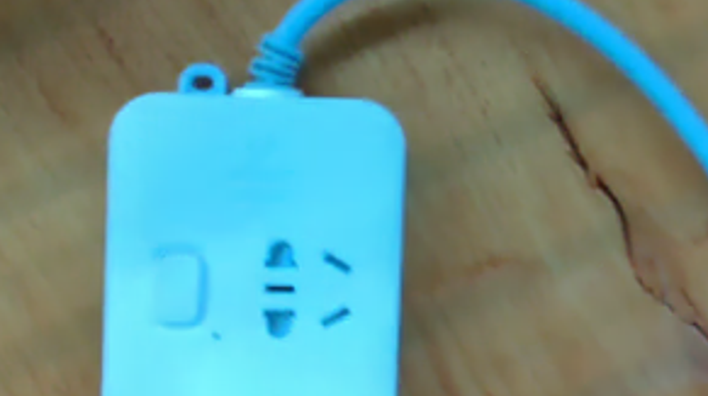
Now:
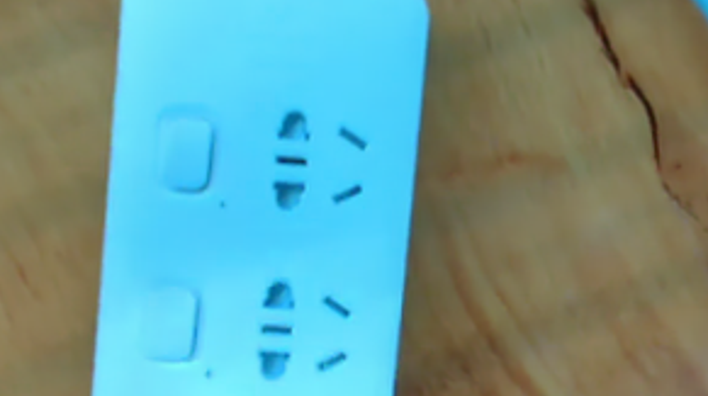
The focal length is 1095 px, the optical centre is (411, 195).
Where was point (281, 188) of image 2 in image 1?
[270, 316]
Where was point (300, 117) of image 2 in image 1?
[286, 246]
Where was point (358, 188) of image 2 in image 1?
[346, 310]
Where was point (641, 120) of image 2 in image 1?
[611, 217]
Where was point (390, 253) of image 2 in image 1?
[381, 371]
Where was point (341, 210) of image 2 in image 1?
[330, 332]
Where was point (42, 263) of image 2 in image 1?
out of view
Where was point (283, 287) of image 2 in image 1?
out of view
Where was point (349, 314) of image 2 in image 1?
out of view
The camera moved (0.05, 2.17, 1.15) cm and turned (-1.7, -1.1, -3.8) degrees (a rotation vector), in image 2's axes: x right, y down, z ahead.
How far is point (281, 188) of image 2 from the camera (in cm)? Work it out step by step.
Same point in image 1: (270, 316)
Lens distortion: small
Without the rotation = (270, 316) rotated by (1.7, 1.1, 3.8) degrees = (285, 274)
Parallax in y = 274 - 188 = 86 px
Pixels from centre = 274 - 195 = 79 px
Depth = (focal length * move down - pixels from centre * move ahead) / parallax = (1095 * 2.17 - 79 * 1.15) / 86 = (2376.15 - 90.85) / 86 = 2285.3 / 86 = 26.6 cm
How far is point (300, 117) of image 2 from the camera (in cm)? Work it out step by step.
Same point in image 1: (286, 246)
Lens distortion: small
Without the rotation = (286, 246) rotated by (1.7, 1.1, 3.8) degrees = (305, 206)
Parallax in y = 206 - 117 = 89 px
Pixels from centre = 206 - 195 = 11 px
Depth = (focal length * move down - pixels from centre * move ahead) / parallax = (1095 * 2.17 - 11 * 1.15) / 89 = (2376.15 - 12.65) / 89 = 2363.5 / 89 = 26.6 cm
